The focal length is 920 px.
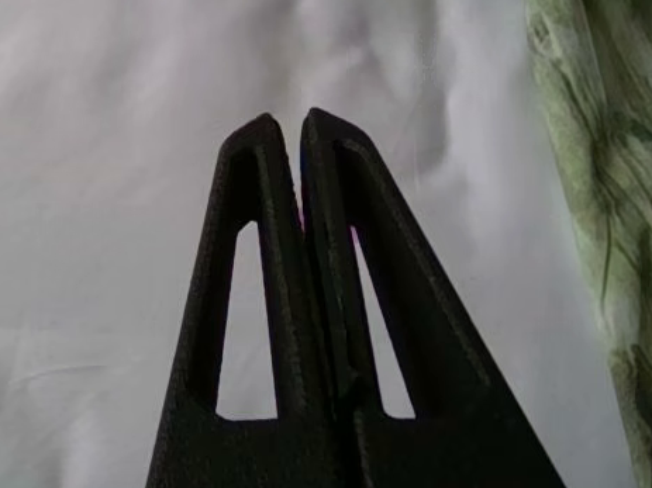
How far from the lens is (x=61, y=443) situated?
0.26m

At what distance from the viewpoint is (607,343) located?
1.025 feet

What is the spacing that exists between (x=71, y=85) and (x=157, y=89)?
32 mm

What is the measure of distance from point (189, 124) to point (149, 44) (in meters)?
0.04

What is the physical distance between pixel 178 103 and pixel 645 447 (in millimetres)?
194

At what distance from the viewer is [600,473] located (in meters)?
0.30

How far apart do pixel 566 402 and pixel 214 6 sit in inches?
7.89

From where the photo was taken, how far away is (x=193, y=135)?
0.33 m

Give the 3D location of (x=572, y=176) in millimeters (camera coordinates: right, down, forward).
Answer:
(84, -24, 336)

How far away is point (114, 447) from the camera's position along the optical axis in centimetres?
26.0

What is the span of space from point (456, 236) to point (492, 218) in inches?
0.64

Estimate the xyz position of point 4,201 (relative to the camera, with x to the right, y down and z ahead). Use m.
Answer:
(-0.108, -0.014, 0.295)

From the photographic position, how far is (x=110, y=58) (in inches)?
13.36

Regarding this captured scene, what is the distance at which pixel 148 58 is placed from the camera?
344 mm

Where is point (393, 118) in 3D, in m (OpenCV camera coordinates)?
(0.024, -0.048, 0.358)

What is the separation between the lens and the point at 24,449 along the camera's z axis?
254 mm

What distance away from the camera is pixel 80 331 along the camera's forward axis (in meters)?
0.28
